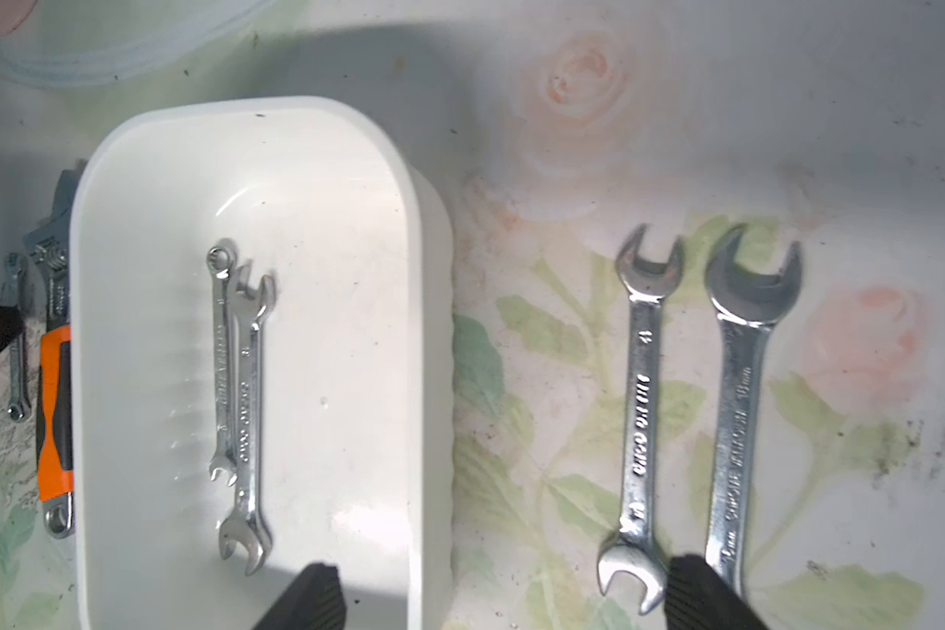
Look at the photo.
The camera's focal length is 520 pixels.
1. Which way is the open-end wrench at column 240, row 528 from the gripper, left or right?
Left.
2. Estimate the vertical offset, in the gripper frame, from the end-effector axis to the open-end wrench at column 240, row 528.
14.7 cm down.
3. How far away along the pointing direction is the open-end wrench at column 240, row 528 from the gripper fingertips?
13.0 cm.
